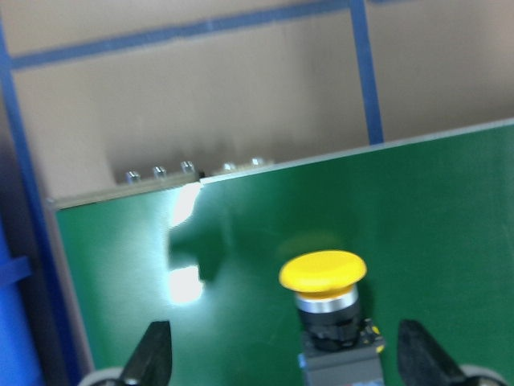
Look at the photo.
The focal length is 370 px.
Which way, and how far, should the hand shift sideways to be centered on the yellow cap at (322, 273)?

1.8cm right.

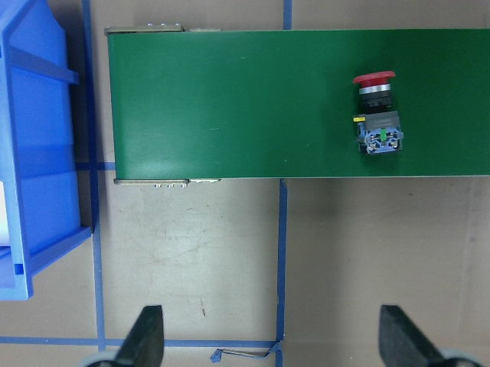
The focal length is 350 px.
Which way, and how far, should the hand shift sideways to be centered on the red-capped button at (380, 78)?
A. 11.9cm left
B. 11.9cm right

B. 11.9cm right

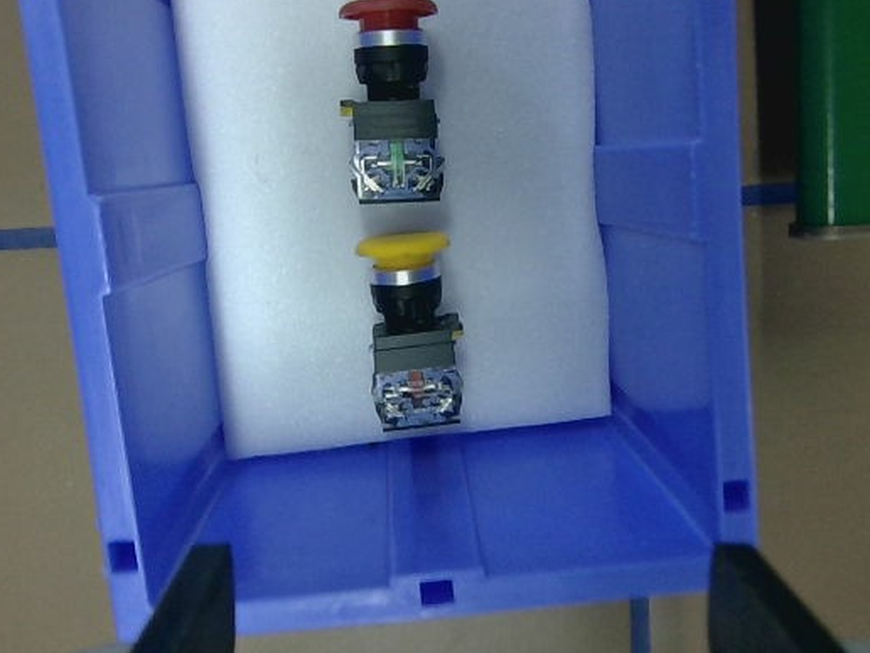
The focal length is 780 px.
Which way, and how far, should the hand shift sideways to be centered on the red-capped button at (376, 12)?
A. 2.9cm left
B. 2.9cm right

A. 2.9cm left

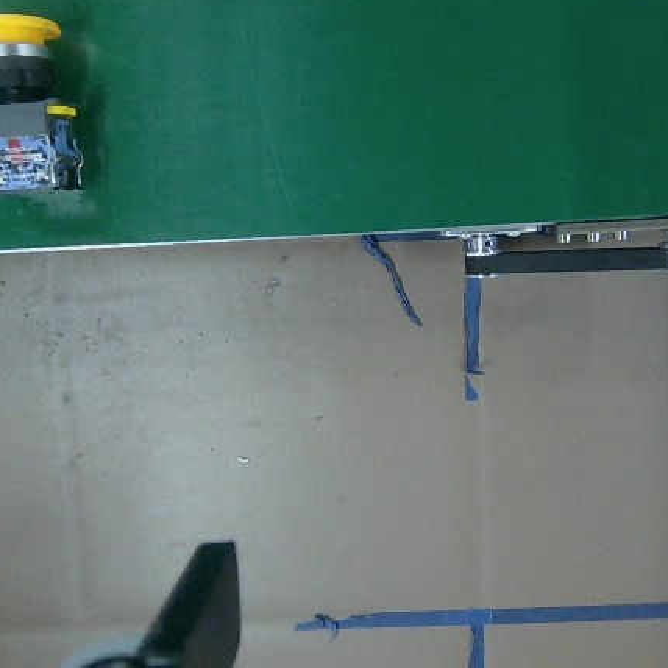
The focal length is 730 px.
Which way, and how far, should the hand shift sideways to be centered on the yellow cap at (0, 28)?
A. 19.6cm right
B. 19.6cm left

B. 19.6cm left

